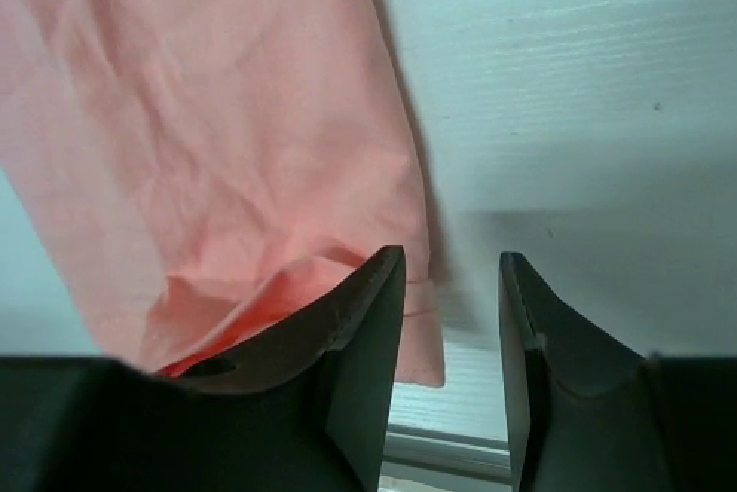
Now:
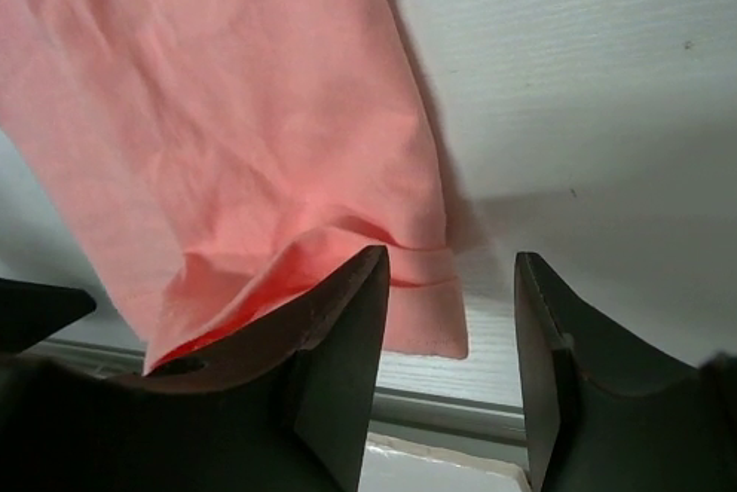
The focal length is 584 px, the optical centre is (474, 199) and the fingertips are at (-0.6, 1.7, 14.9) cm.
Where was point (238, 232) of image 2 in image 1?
[223, 259]
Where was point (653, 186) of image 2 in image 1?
[624, 229]
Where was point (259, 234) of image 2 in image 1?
[245, 261]
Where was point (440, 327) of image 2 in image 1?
[419, 356]
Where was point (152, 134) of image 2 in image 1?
[147, 160]
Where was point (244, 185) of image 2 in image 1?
[234, 213]
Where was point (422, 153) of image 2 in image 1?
[411, 190]
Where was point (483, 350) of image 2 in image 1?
[457, 381]
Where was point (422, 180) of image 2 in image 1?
[409, 215]
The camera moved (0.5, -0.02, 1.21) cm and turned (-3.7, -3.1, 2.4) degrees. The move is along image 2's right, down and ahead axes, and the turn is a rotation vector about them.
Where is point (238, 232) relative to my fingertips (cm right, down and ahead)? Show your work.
Same point in image 1: (223, 259)
Lens distortion: small
Without the rotation = (223, 259) rotated by (3.7, 3.1, -2.4) degrees = (263, 230)
Shift in x = 263 - 238 = 25 px
Pixels from centre = 263 - 474 = -211 px
Depth = (focal length * move right - pixels from centre * move ahead) / shift = (584 * 0.5 - (-211) * 1.21) / 25 = (292 - (-255.31)) / 25 = 547.31 / 25 = 21.9 cm
Right of the camera = (x - centre x) * depth / focal length = (238 - 474) * 21.9 / 584 = -8.8 cm
Down from the camera = (y - centre y) * depth / focal length = (232 - 199) * 21.9 / 584 = 1.2 cm
Offset = (right, down, depth) - fingertips = (-8.8, 1.2, 21.9) - (-0.6, 1.7, 14.9) = (-8.2, -0.5, 7.0) cm
Between the fingers? no
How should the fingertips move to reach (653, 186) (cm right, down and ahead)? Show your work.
Same point in image 1: (624, 229)
Lens distortion: small
Without the rotation = (624, 229) rotated by (3.7, 3.1, -2.4) degrees = (658, 184)
Shift in x = 658 - 653 = 5 px, too small to triangulate
Depth by eye ≈ 15.1 cm
Right of the camera = (x - centre x) * depth / focal length = (653 - 474) * 15.1 / 584 = 4.6 cm
Down from the camera = (y - centre y) * depth / focal length = (186 - 199) * 15.1 / 584 = -0.3 cm
Offset = (right, down, depth) - fingertips = (4.6, -0.3, 15.1) - (-0.6, 1.7, 14.9) = (5.2, -2.0, 0.2) cm
Between the fingers? no
